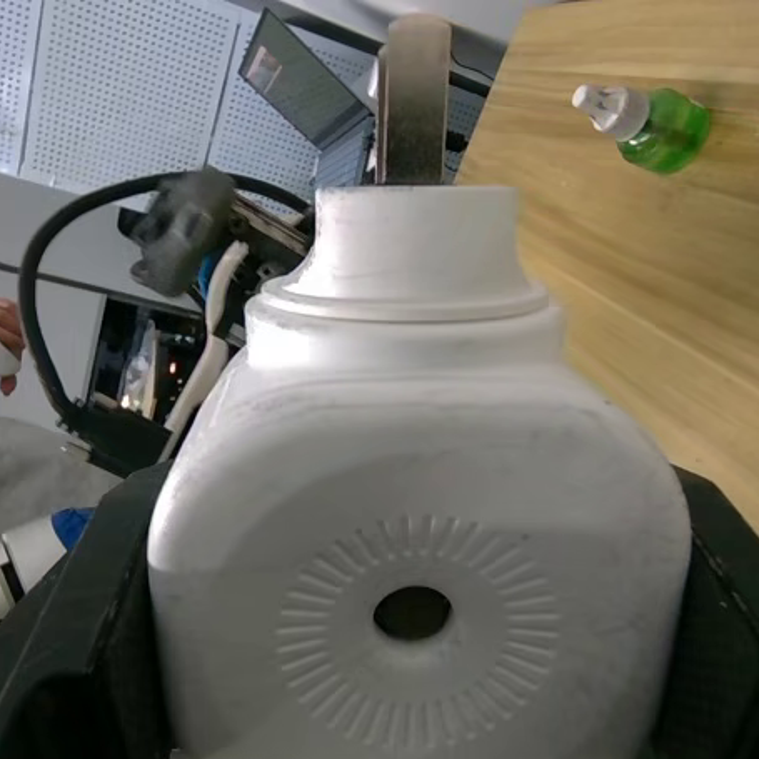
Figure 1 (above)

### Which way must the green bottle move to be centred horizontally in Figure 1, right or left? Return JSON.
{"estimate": "left"}

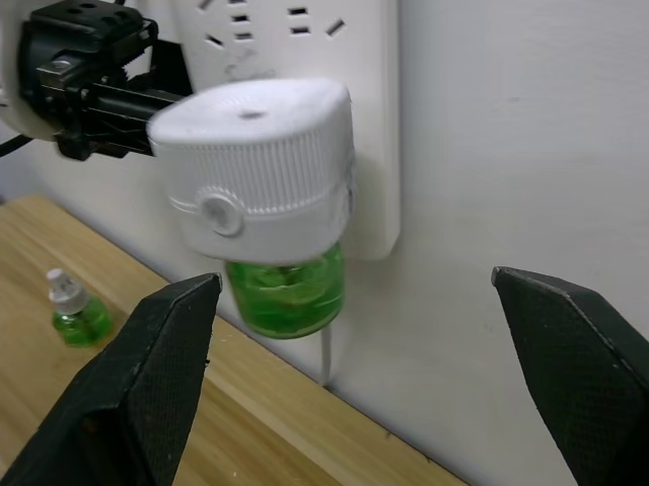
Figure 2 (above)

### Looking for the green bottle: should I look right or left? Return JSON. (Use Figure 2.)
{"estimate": "left"}

